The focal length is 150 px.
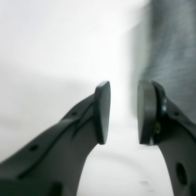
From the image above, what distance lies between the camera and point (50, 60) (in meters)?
0.271

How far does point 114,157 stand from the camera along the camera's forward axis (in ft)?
0.771

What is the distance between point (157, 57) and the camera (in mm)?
201

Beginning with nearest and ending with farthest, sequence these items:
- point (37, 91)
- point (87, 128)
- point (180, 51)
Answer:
1. point (87, 128)
2. point (180, 51)
3. point (37, 91)

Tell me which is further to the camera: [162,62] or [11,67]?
[11,67]

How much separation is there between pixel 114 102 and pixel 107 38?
0.100 meters

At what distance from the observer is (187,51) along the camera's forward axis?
0.188m

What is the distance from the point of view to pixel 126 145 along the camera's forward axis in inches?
8.92

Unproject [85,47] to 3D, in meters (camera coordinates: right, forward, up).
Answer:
(-0.018, 0.246, 0.080)

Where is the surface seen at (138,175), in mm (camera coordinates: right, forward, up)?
(62, 222, -122)

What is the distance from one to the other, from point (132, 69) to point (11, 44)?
0.225 meters

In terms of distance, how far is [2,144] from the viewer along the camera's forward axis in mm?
316

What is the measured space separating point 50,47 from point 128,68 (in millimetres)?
138

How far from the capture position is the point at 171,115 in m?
0.075

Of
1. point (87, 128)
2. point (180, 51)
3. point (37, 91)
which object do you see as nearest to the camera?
point (87, 128)

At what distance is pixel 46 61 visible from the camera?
274 mm

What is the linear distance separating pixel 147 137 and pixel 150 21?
0.184 m

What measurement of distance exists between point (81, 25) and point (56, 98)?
126 mm

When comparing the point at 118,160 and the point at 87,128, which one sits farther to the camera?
the point at 118,160

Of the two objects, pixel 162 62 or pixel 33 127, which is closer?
pixel 162 62

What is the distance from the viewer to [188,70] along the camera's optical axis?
0.617ft

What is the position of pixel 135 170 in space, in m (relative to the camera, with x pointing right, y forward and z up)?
(0.058, 0.223, -0.114)
